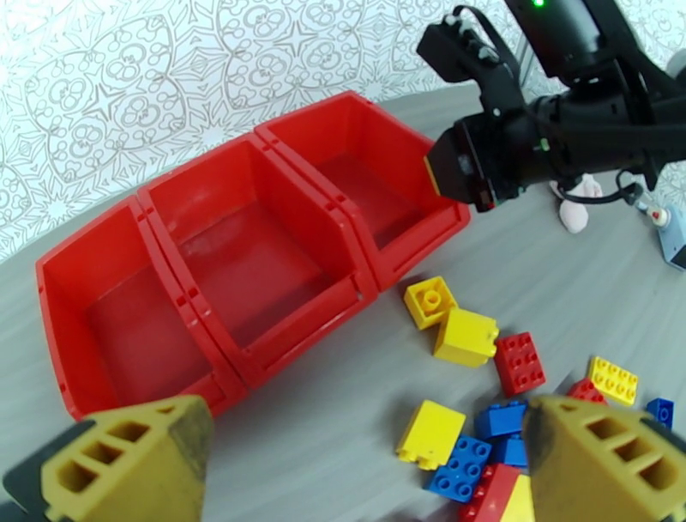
Rotate the picture 90 degrees anticlockwise: which edge, top or bottom, is the red studded plastic brick @ (520,370) now closer to?
A. bottom B. top
B
If the gripper closed right now aiming at the yellow brick @ (427,443), on which side of the yellow brick @ (427,443), from the camera's view, would the gripper close, right or left?
A. right B. left
B
